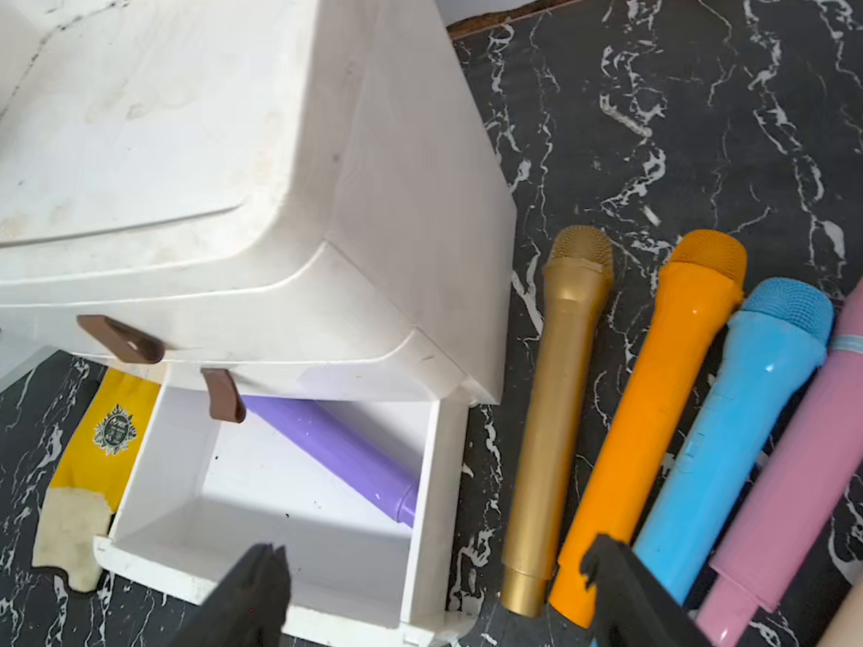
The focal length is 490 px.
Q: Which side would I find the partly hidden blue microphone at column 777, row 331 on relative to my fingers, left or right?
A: From what I can see, right.
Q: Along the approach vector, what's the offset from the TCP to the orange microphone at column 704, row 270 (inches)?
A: 8.3 in forward.
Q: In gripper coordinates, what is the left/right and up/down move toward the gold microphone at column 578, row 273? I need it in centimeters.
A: In the tool frame, pointing the fingers straight at the gold microphone at column 578, row 273 calls for a shift of 8.7 cm to the right and 5.2 cm down.
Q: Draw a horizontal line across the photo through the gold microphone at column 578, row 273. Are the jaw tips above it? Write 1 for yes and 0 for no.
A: 0.
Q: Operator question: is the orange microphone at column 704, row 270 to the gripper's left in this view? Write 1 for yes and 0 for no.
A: 0
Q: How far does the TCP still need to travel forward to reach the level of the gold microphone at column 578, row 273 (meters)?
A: Roughly 0.240 m.
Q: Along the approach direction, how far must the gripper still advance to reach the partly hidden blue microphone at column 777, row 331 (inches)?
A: 6.8 in or so.
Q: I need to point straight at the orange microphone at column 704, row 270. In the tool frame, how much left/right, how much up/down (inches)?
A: In the end effector's frame, pointing the fingers straight at the orange microphone at column 704, row 270 calls for a shift of 6.1 in to the right and 1.4 in down.
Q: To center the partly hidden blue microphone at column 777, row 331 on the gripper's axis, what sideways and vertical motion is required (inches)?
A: You'd move 7.1 in to the right and 2.1 in down.
